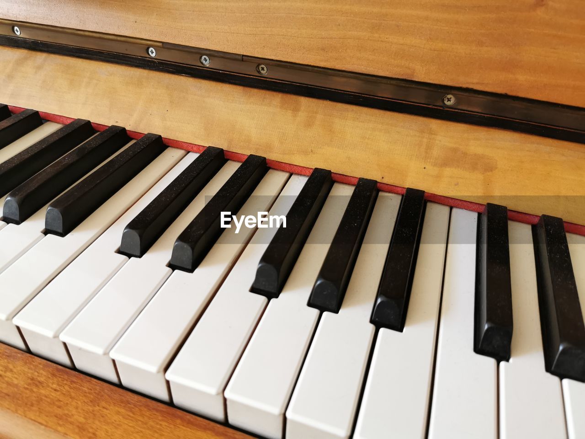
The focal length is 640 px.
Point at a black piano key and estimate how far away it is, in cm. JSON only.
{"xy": [492, 285], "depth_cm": 31.0}
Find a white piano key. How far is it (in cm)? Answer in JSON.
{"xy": [225, 328], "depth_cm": 29.5}
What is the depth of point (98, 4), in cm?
39.0
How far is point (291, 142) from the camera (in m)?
0.389
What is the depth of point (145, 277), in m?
0.321
